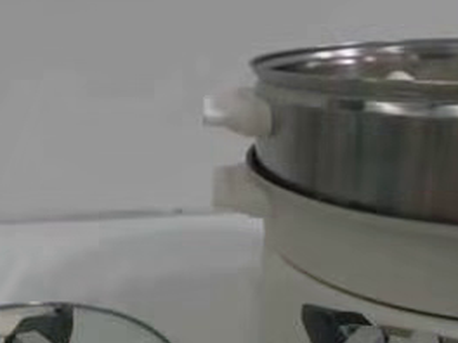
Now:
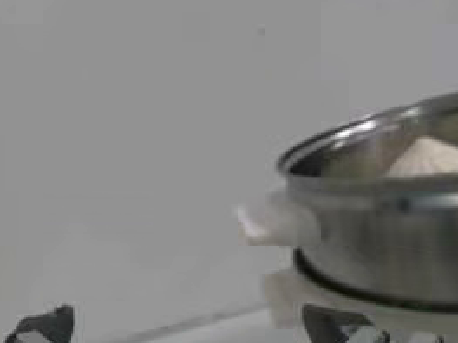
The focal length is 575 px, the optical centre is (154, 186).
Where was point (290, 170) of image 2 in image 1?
[262, 70]
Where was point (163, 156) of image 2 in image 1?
[162, 46]
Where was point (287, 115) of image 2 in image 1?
[291, 31]
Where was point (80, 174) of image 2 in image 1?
[77, 45]
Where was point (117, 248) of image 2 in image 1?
[98, 126]
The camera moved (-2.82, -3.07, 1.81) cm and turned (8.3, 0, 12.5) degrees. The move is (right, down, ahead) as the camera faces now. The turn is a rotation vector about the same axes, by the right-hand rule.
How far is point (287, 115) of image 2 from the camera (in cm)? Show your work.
In image 1: (291, 31)
Lens distortion: small
Without the rotation = (291, 31) rotated by (-8.3, 0, -12.5) degrees = (260, 92)
Parallax in x = 260 - 287 = -27 px
Pixels from centre = 260 - 154 = 106 px
Depth = (focal length * move right - pixels from centre * move ahead) / parallax = (575 * (-2.82) - 106 * 1.81) / (-27) = (-1621.5 - 191.86) / (-27) = -1813.36 / (-27) = 67.2 cm
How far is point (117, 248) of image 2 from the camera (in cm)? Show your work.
In image 1: (98, 126)
Lens distortion: small
Without the rotation = (98, 126) rotated by (-8.3, 0, -12.5) degrees = (96, 222)
Parallax in y = 222 - 248 = -26 px
Pixels from centre = 222 - 186 = 36 px
Depth = (focal length * move down - pixels from centre * move ahead) / parallax = (575 * (-3.07) - 36 * 1.81) / (-26) = (-1765.25 - 65.16) / (-26) = -1830.41 / (-26) = 70.4 cm
